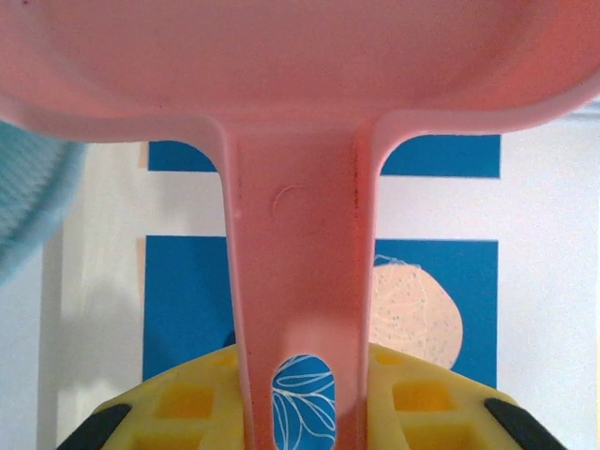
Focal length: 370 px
checking depth order, the surface at column 545, row 240 or the surface at column 486, row 37 nearer the camera? Answer: The surface at column 486, row 37
does the dustpan at column 292, row 76 sit closer to the lens than the surface at column 554, row 410 does Answer: Yes
distance from the dustpan at column 292, row 76 to the surface at column 554, row 410, in m? Answer: Approximately 0.804 m
For this image, determine the depth of the surface at column 221, row 75. Answer in m. Answer: Approximately 0.090 m
Of the surface at column 293, row 243 and the surface at column 485, row 383, is the latter farther from the camera? Answer: Yes
From this vantage point, how far off is the surface at column 83, row 353, in m? Answer: Approximately 0.618 m
